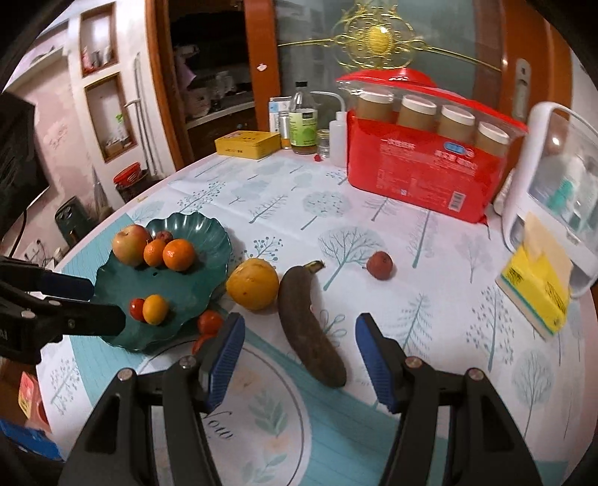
Question: Range to the round yellow fruit located at x=252, y=286?
Answer: The estimated depth of the round yellow fruit located at x=252, y=286 from the camera is 21.6 centimeters.

Question: Tell me: the yellow box located at x=243, y=144 or the green plate located at x=187, y=291, which is nearer the camera?
Answer: Of the yellow box located at x=243, y=144 and the green plate located at x=187, y=291, the camera is closer to the green plate.

Question: Can I get the width of the round yellow fruit located at x=252, y=286?
Answer: To fit around the round yellow fruit located at x=252, y=286, the fingers should spread 5.2 centimeters.

Question: Depth reading at the small red fruit located at x=210, y=321?
Answer: The camera sees the small red fruit located at x=210, y=321 at a depth of 21.4 centimeters.

